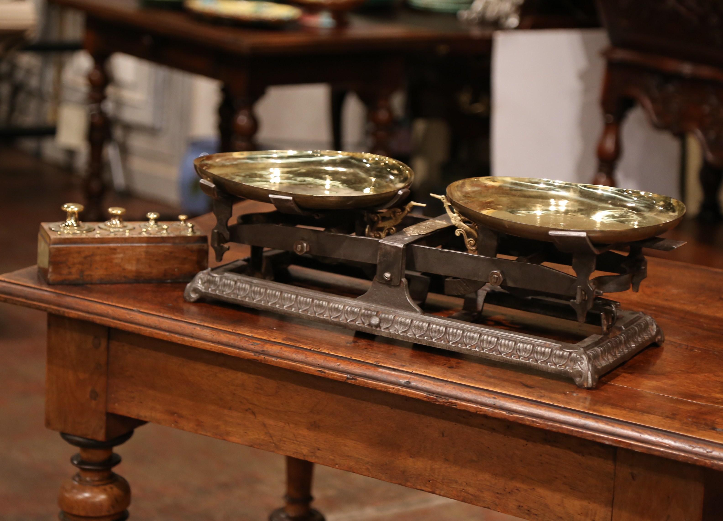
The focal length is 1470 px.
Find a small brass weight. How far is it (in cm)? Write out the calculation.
Position in the image: (72, 220)
Edges: (70, 233), (74, 202)
Apparent size = √((74 - 70)² + (233 - 202)²) = 31 px
Actual size ≈ 3.6 cm
Distance from the camera = focal length · actual size / apparent size = 1470 · 3.6 / 31 = 170.7 cm
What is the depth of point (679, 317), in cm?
171.0
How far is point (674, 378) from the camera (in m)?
1.507
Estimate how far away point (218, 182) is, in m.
1.635
